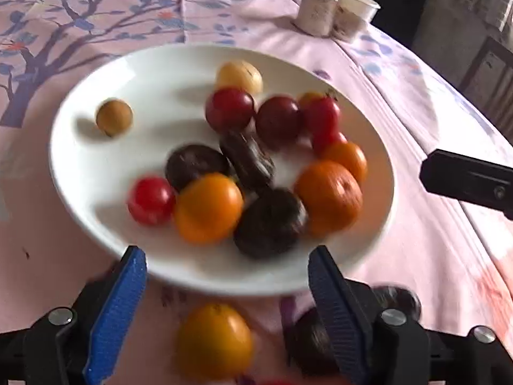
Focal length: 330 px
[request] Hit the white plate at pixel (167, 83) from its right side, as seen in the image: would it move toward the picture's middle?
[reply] no
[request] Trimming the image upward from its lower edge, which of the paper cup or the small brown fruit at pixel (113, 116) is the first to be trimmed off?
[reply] the small brown fruit
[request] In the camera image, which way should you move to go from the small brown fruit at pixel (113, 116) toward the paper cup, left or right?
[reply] right
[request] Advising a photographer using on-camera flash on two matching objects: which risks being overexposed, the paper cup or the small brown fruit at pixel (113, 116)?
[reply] the small brown fruit
